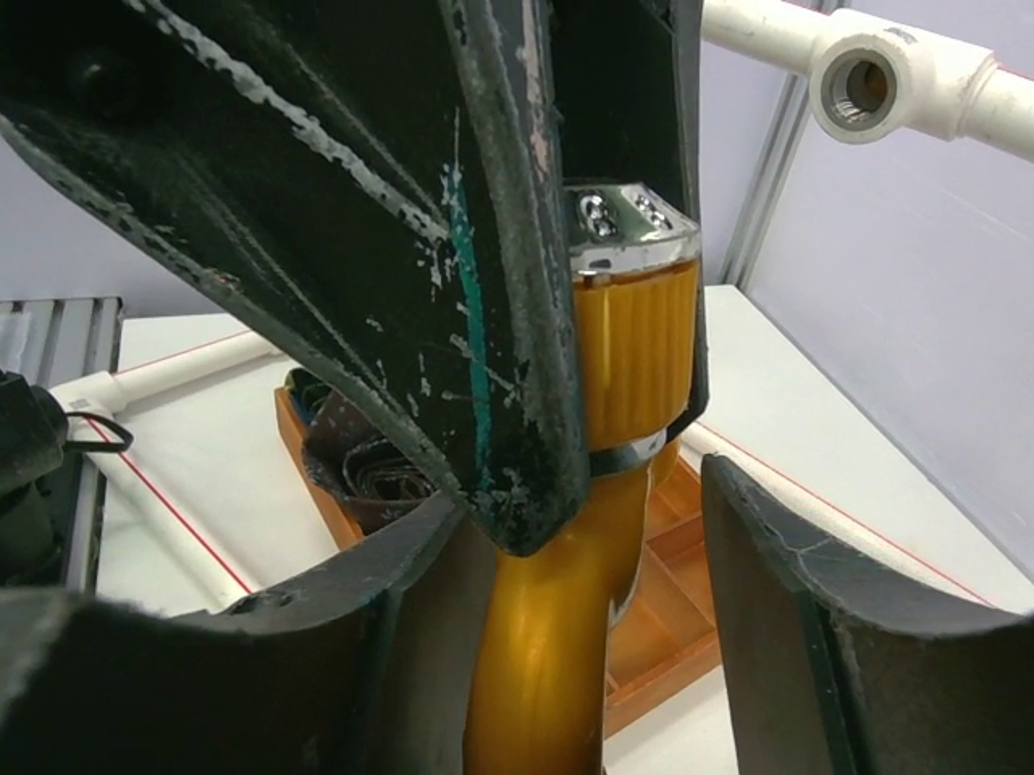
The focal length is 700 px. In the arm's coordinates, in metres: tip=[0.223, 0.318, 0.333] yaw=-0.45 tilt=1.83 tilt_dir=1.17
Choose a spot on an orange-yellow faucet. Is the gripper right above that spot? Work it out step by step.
Orange-yellow faucet: at (566, 614)
Where the gripper would land: below the image
Error right in the image ≈ -0.008 m
Error up in the image ≈ -0.054 m, after correcting for the viewing angle (in raw pixels, the point is above the landing spot)
Image right, in the arm's axes = (cos(yaw), sin(yaw)) = (cos(-0.45), sin(-0.45)) = (0.900, -0.435)
Image up, in the arm's axes = (-sin(yaw), cos(yaw)) = (0.435, 0.900)
Move = error right * image right + error up * image up = -0.008 * (0.900, -0.435) + (-0.054) * (0.435, 0.900) = (-0.031, -0.045) m
Target = tip + move = (0.223, 0.318) + (-0.031, -0.045) = (0.192, 0.273) m
Distance to move = sqrt((-0.031)^2 + (-0.045)^2) = 0.055 m
Lined up (within 0.02 m)? 0.055 >= 0.02, so no
